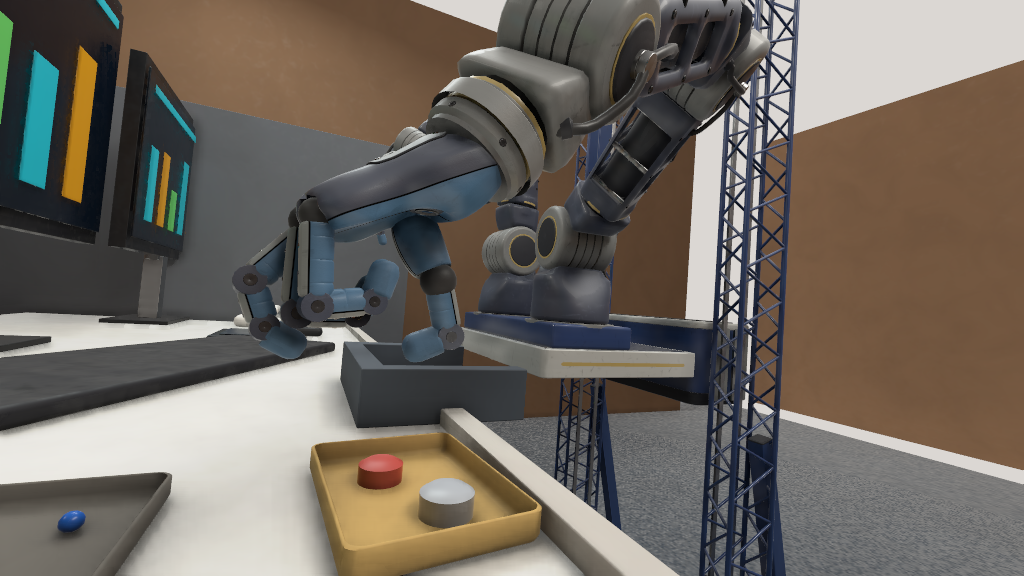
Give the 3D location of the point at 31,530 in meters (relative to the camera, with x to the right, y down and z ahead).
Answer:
(-0.284, 0.144, 0.254)

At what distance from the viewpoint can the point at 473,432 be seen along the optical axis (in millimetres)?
454

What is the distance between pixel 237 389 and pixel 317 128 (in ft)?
8.871

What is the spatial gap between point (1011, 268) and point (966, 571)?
283.8 cm

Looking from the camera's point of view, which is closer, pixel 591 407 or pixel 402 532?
pixel 402 532

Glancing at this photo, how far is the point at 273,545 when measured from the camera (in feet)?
0.860

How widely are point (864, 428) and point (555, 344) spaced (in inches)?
189.59

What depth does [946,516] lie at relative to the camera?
87.24 inches

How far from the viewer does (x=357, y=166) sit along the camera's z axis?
2.035 m

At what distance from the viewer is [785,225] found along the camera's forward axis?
0.814 meters

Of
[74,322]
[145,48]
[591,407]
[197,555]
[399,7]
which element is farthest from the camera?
[399,7]

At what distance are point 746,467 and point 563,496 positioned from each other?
2.313 ft

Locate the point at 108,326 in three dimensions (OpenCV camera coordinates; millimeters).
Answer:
(-1237, 118, 1314)

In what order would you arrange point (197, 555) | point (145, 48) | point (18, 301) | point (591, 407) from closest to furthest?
1. point (197, 555)
2. point (591, 407)
3. point (18, 301)
4. point (145, 48)

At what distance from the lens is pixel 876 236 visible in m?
4.068

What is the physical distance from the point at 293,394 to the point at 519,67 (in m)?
0.606

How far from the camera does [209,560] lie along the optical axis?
9.58 inches

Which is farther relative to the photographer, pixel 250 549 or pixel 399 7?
pixel 399 7

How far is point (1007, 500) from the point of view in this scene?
250.6 cm

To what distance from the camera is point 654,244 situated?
13.601 ft

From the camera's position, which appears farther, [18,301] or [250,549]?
[18,301]

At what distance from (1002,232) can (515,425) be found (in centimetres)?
406.0

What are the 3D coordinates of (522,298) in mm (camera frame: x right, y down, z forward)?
(24, 24, 967)
